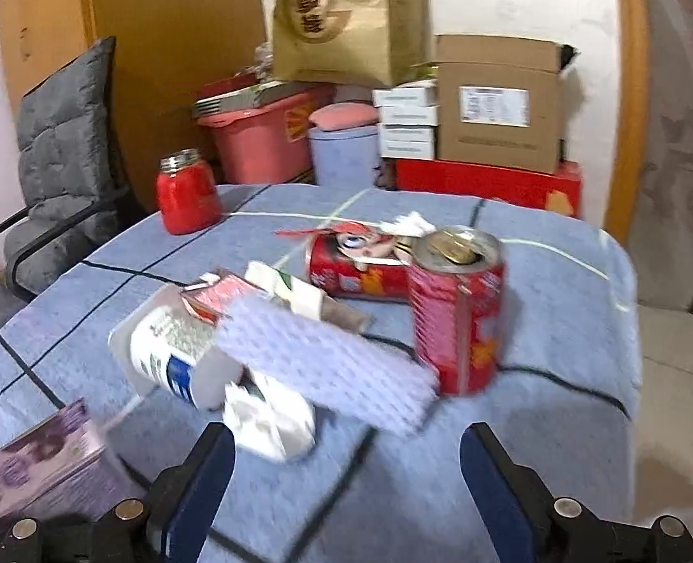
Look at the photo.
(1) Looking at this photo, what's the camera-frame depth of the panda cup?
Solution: No panda cup visible
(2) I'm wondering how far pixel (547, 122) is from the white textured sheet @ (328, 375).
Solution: 0.699 meters
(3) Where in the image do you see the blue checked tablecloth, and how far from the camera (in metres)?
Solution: (322, 541), 0.147 meters
